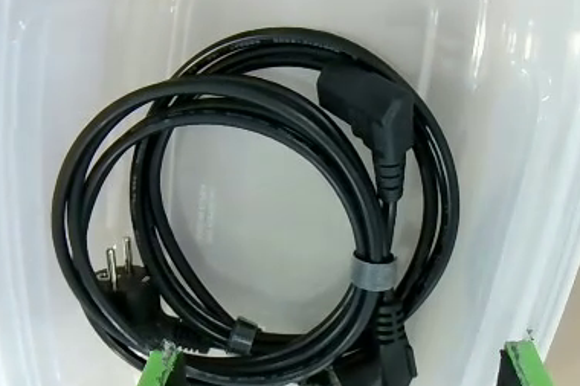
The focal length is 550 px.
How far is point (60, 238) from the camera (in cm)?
22.3
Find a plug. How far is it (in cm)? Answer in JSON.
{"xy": [356, 96], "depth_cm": 20.4}
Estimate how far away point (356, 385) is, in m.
0.26
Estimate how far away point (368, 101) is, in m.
0.20
